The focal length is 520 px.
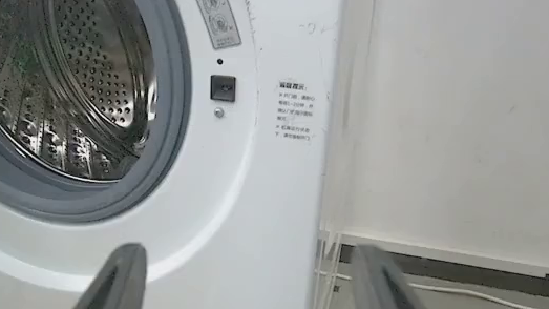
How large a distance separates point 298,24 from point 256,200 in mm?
153

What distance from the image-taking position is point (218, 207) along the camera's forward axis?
49.8cm

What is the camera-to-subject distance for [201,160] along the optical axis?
49.2cm

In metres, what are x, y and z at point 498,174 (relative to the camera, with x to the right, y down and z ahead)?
(0.395, 0.038, 0.953)

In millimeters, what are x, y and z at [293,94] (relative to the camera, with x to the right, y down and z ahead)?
(14, -48, 429)

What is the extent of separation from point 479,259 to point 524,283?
0.327 ft

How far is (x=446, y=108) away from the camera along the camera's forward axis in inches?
36.88

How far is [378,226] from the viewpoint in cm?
104.1

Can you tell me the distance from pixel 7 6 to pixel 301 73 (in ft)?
1.526

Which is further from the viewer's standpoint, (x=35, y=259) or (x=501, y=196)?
(x=501, y=196)

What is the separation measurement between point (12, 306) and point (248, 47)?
1.437 feet

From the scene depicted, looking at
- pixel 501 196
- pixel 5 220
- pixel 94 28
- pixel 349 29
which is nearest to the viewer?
pixel 349 29

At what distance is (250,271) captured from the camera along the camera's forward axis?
496 mm

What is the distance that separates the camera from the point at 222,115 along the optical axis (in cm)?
46.9

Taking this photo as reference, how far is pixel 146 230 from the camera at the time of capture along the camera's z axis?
0.531 m

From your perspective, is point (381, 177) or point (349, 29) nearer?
point (349, 29)

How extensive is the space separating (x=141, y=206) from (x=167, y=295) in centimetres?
10.0

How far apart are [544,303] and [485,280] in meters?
0.111

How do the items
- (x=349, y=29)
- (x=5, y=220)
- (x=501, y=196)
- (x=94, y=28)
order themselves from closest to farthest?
(x=349, y=29) → (x=5, y=220) → (x=94, y=28) → (x=501, y=196)

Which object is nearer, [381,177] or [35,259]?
[35,259]

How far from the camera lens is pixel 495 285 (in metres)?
1.022

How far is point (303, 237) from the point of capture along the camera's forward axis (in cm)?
46.9

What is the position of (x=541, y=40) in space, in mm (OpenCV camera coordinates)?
(416, -176, 872)
